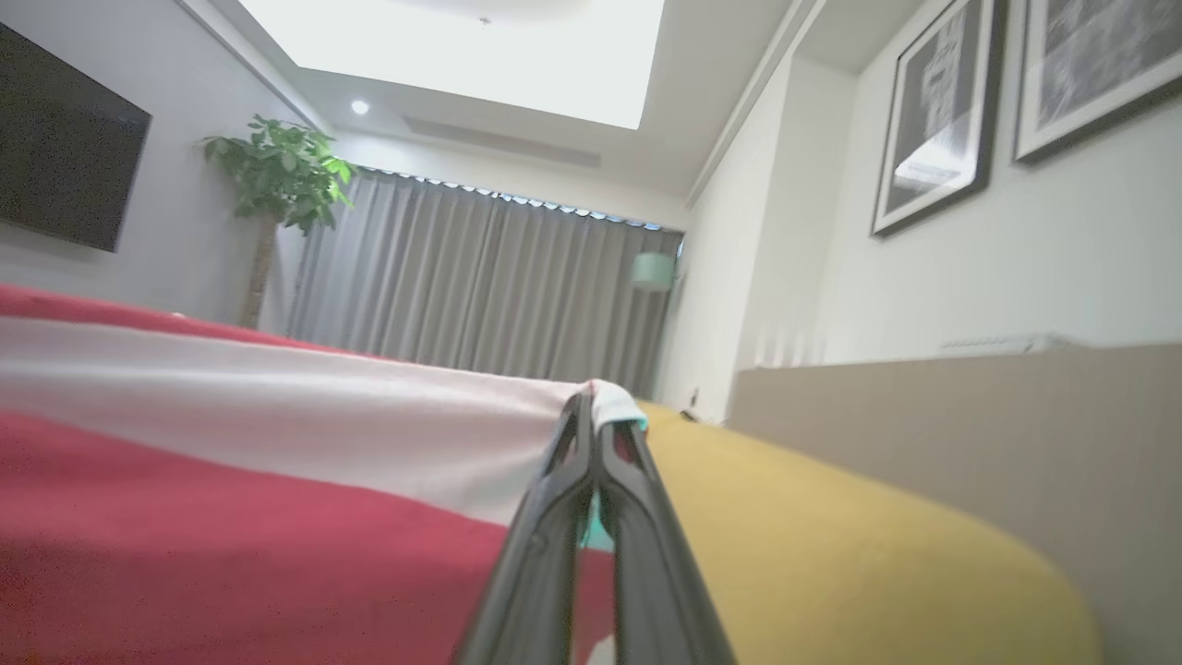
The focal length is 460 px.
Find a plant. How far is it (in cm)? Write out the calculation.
Position in the image: (284, 169)
Opposite edges: (266, 212), (291, 122)
Apparent span = sqrt((291 - 266)^2 + (212 - 122)^2) = 93 px
Physical span: about 57.6 cm
Distance from the camera = focal length * physical span / apparent span = 460 * 57.6 / 93 = 284.9 cm
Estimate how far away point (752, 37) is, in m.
1.995
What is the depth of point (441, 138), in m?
3.501
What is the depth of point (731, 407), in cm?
170.2
